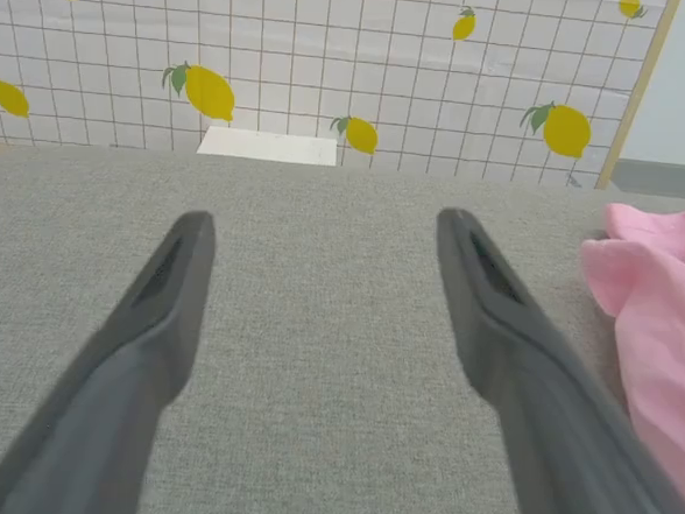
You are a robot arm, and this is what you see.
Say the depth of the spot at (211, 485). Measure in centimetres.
Maybe 21.8 cm.
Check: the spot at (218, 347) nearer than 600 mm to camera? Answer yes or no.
Yes
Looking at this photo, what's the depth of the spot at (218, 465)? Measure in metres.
Somewhere near 0.223 m.
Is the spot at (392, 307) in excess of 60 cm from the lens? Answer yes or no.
No
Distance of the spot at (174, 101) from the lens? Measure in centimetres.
The spot at (174, 101) sits about 85.9 cm away.
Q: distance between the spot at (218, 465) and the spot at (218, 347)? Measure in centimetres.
Just about 5.8 cm.
